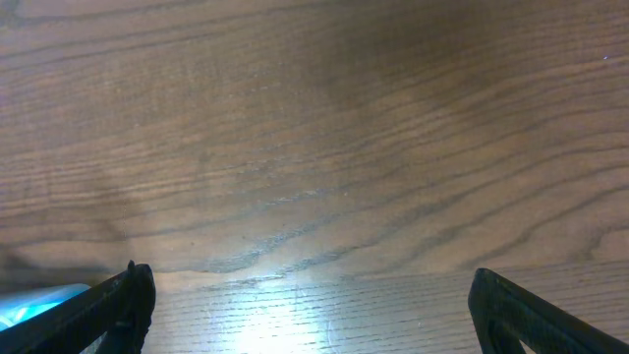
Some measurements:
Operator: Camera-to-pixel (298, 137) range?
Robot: about 22.6 cm
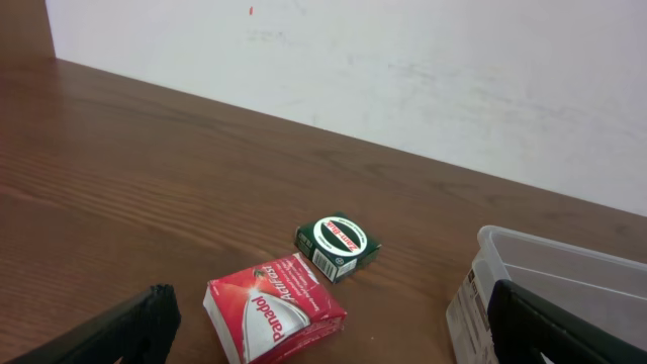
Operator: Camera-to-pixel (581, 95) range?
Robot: about 51.9 cm
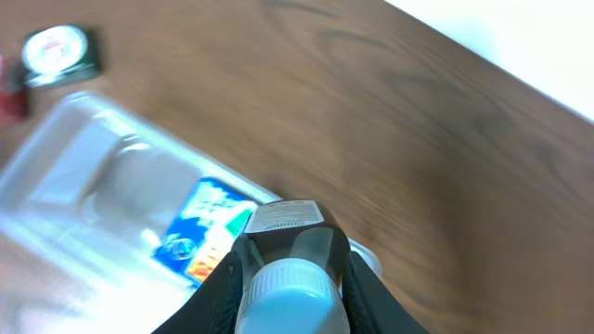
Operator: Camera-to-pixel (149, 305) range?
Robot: about 32.9 cm
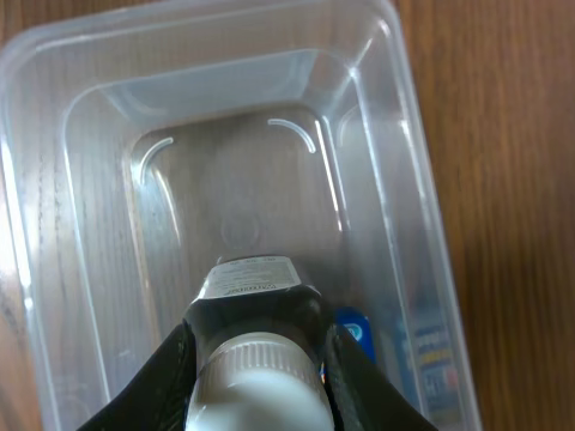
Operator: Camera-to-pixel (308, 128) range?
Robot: about 22.4 cm
